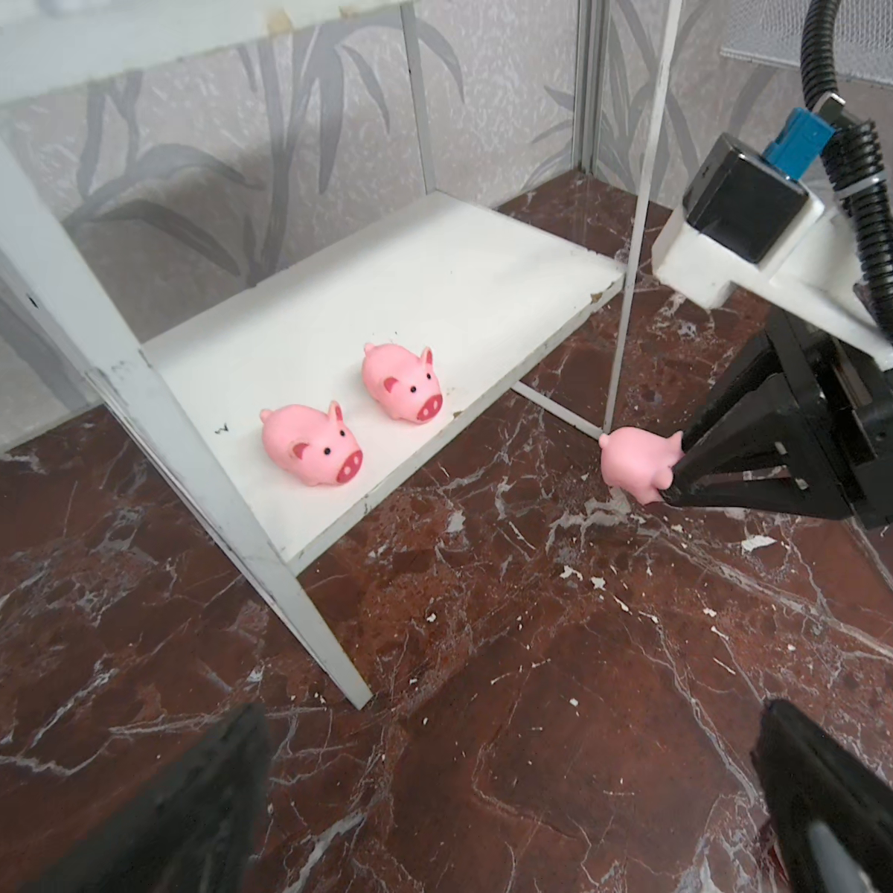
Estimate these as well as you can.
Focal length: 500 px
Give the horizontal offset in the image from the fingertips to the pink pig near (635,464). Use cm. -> 6.5cm right
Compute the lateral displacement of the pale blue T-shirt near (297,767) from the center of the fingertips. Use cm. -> Not in view
